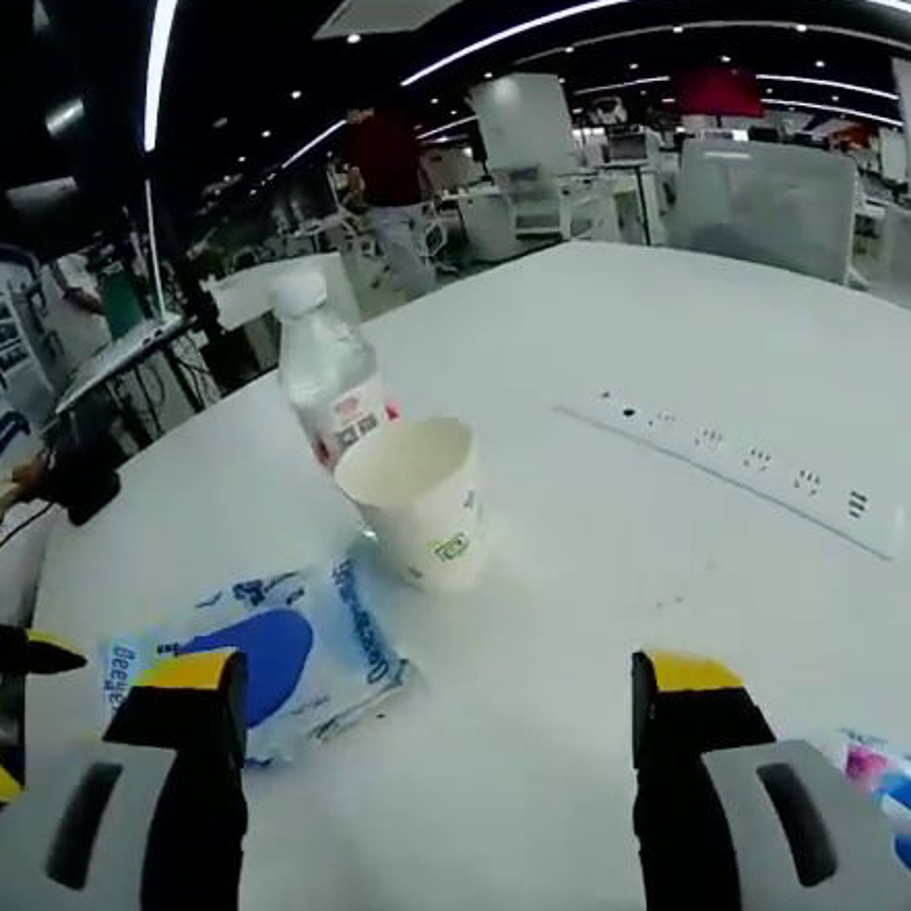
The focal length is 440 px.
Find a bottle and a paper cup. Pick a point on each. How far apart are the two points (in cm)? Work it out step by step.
Bottle: at (331, 381), depth: about 23.2 cm
Paper cup: at (407, 474), depth: about 22.5 cm
Difference in the image plane: about 6.6 cm
Depth difference = 23.2 - 22.5 = 0.7 cm
Distance = sqrt(difference in the image plane^2 + depth difference^2) = sqrt(6.6^2 + 0.7^2) = 6.6 cm
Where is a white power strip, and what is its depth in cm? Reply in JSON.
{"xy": [748, 465], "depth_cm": 25.7}
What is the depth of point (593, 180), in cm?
290.9
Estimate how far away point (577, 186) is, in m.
2.843
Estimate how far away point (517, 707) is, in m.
0.184
